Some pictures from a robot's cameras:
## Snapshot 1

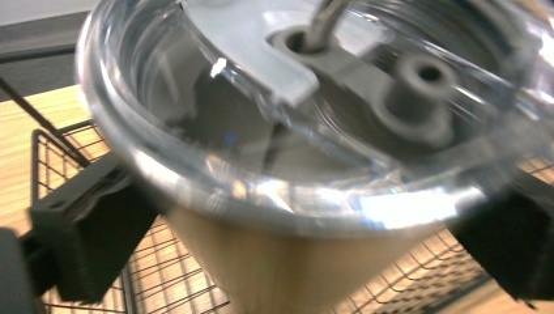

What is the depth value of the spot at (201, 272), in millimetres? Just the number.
182

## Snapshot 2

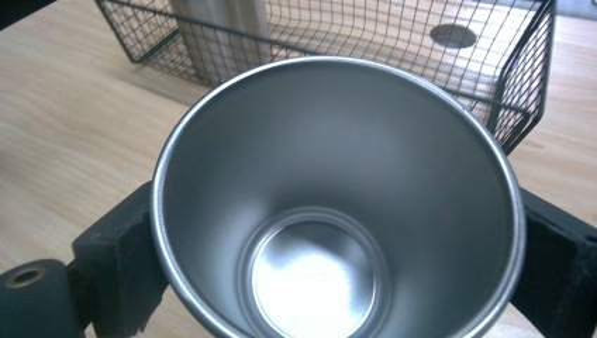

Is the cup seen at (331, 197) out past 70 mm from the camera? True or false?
true

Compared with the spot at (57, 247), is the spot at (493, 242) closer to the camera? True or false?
true

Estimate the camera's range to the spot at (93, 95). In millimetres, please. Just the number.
327

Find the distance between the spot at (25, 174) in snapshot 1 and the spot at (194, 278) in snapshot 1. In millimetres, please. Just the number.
162

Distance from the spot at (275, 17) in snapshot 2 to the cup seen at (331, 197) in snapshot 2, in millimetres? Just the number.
347

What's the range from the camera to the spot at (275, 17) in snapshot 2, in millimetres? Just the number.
392

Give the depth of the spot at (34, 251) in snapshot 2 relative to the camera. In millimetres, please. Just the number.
227

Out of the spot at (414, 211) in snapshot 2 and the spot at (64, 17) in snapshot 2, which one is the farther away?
spot at (64, 17) in snapshot 2

